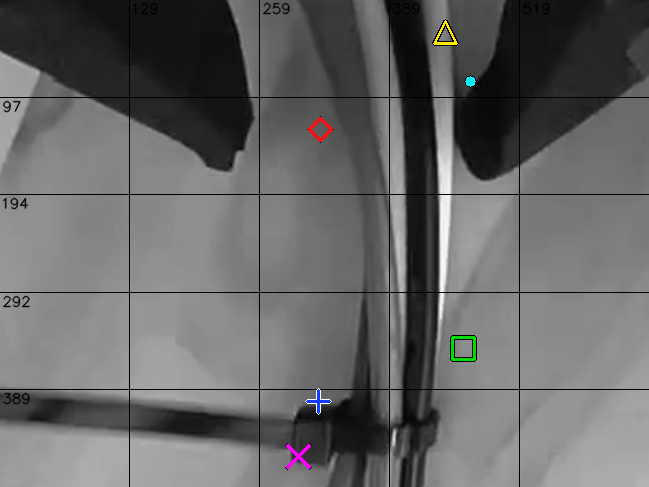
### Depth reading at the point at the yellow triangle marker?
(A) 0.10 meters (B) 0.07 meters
A

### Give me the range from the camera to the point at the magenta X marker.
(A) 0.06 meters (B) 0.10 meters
B

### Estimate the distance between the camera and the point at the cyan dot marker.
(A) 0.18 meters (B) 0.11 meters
B

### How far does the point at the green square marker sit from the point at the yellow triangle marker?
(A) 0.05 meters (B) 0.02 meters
A

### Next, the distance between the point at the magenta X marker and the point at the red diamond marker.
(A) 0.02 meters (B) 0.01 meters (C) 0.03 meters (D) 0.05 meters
D

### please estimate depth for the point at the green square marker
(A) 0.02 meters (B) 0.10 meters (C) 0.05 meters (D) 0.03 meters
B

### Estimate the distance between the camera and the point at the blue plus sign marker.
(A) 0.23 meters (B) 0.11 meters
B

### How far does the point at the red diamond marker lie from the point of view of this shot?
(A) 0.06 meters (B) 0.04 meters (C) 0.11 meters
C

